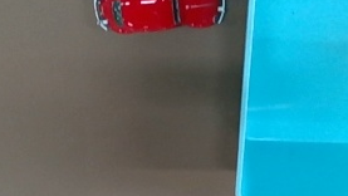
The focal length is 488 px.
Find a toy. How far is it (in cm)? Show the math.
Pixel: (159, 5)
Edges: (94, 8), (225, 0)
Apparent size = √((225 − 94)² + (8 − 0)²) = 131 px
Physical size ≈ 11.7 cm
Depth = focal length × physical size / apparent size = 488 × 11.7 / 131 = 43.6 cm
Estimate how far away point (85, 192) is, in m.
0.546
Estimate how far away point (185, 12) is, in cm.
42.2
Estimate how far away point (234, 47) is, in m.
0.467
